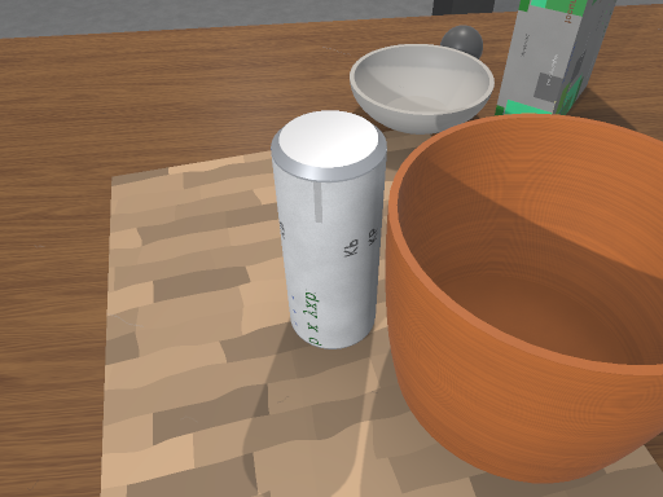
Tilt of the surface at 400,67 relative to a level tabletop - 54°
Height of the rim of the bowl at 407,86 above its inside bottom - 3.6 centimeters
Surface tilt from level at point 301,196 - 90°
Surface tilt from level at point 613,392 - 90°
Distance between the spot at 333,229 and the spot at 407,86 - 31.1 centimeters
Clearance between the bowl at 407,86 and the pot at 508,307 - 12.4 centimeters
